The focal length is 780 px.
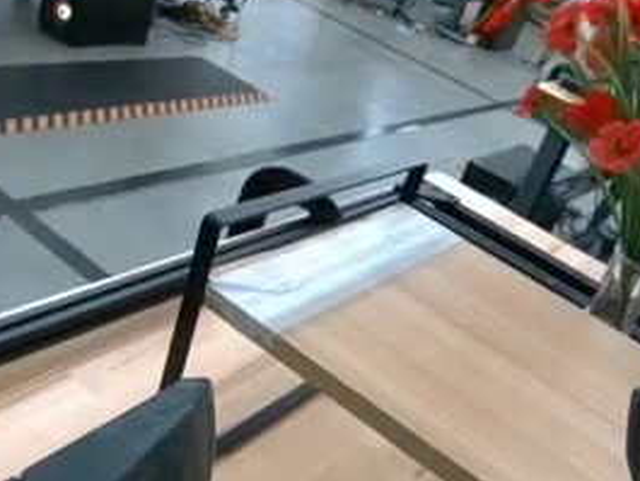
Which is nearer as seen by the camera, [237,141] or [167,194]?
[167,194]

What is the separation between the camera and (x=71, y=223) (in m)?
2.23

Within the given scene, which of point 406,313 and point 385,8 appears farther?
point 385,8

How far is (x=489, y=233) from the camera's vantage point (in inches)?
34.49

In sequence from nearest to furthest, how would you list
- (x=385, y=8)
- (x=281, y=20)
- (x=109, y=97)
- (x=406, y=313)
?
1. (x=406, y=313)
2. (x=109, y=97)
3. (x=281, y=20)
4. (x=385, y=8)

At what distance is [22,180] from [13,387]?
199.6 cm

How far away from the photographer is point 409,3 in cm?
523.3

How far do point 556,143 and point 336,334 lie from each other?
1.60m

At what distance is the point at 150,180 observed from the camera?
259.1cm

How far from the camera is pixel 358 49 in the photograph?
4.83 metres

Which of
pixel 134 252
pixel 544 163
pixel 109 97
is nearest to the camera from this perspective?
pixel 544 163

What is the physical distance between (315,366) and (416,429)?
0.173ft

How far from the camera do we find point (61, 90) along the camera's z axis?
296.3cm

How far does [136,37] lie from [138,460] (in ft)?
12.26

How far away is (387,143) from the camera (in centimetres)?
361.5

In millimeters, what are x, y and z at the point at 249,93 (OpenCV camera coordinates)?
(-309, -658, 3594)

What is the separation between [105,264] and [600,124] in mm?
1744

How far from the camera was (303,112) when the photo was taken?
3606 millimetres

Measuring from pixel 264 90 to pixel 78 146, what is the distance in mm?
1242

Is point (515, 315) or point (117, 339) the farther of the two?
point (117, 339)

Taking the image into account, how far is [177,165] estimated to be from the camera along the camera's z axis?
2.75 m

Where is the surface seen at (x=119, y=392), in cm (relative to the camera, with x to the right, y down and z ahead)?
(-12.8, 9.8, 50.7)

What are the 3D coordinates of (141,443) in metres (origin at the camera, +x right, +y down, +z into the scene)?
(-0.019, 0.022, 0.085)
